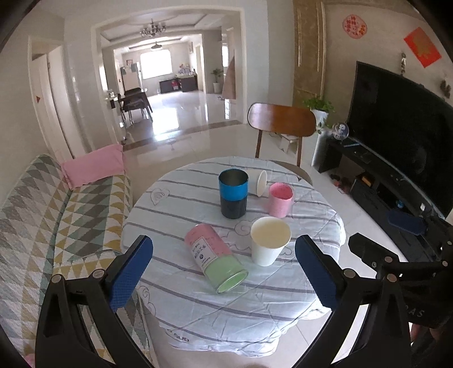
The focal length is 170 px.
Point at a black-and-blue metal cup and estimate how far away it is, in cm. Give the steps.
Pixel: (233, 180)
Opposite edges: (233, 168), (233, 218)
Span in pixels = 218 - 168 = 50 px
Actual span ~ 11.8 cm
Distance from the camera = focal length * actual span / span in pixels = 170 * 11.8 / 50 = 40.1 cm
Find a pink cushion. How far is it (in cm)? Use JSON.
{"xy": [102, 162], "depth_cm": 113.5}
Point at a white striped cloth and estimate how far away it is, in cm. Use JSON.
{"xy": [246, 321], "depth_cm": 23.1}
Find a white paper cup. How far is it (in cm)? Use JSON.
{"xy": [269, 233], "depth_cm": 27.7}
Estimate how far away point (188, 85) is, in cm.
522.7
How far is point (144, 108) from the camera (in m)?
3.59
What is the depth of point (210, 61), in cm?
433.4
